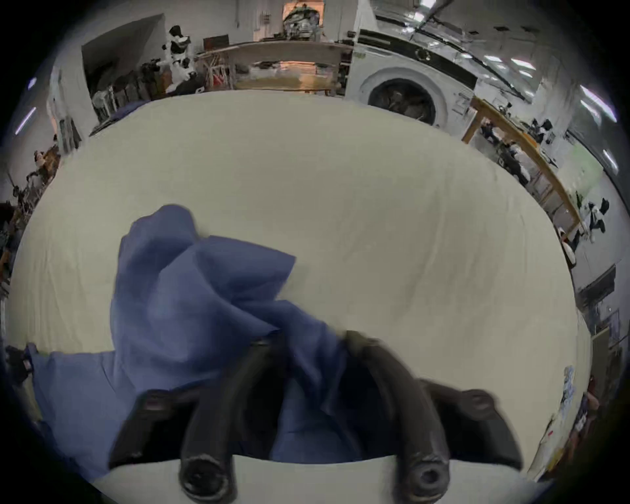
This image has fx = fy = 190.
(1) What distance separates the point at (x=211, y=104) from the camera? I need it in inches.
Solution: 12.1 in
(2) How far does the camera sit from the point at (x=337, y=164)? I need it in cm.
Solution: 19.6 cm
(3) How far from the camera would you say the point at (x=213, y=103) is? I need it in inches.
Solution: 12.2 in
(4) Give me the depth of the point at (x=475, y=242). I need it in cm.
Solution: 16.8 cm
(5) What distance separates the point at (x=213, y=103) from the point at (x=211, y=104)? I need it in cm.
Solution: 0.7 cm
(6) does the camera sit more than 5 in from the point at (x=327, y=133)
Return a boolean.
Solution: true
